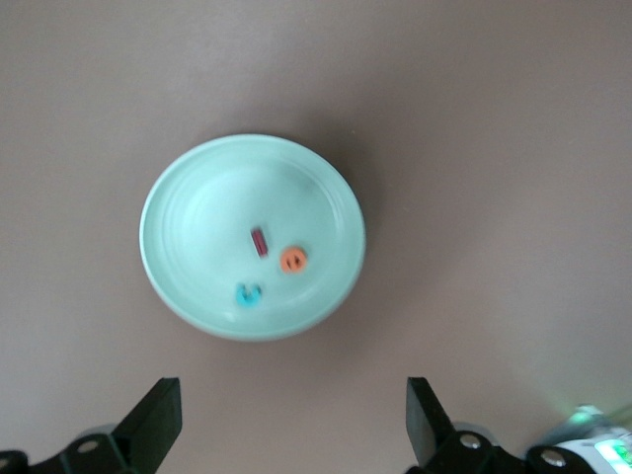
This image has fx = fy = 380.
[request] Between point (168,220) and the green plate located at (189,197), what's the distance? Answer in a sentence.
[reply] A string stretched from point (168,220) to the green plate located at (189,197) would measure 2.8 cm.
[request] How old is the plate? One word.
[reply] Unknown
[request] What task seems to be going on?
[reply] A robot gripper seems to be positioned to handle small items on a plate.
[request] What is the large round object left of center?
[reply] A mint-green plate
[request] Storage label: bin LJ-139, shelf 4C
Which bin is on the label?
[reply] Bin LJ-139
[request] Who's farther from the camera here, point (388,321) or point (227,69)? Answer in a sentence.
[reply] Comparing how far point (388,321) and point (227,69) are from the camera, the farther is point (388,321).
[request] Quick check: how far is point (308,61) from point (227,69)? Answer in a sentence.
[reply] Going straight from point (308,61) to point (227,69) covers 6.6 cm.
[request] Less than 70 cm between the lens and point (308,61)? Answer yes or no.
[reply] Yes.
